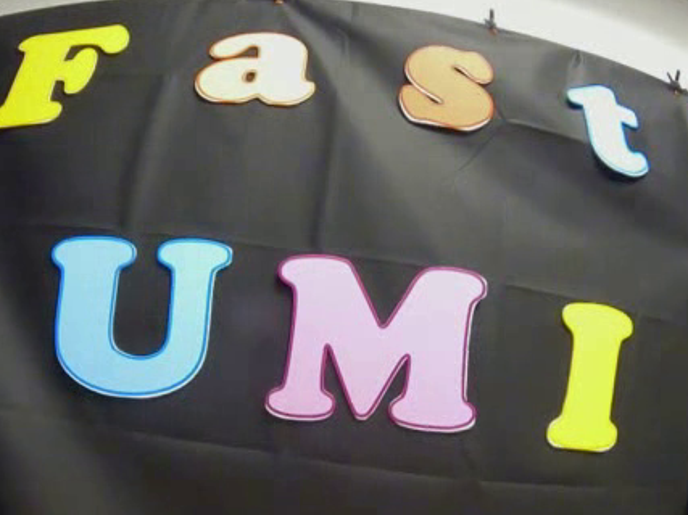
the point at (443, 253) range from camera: 94.2 centimetres
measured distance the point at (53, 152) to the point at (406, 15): 84.1 centimetres
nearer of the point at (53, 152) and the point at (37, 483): The point at (37, 483)
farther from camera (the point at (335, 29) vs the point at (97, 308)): The point at (335, 29)
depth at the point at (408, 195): 96.9 centimetres
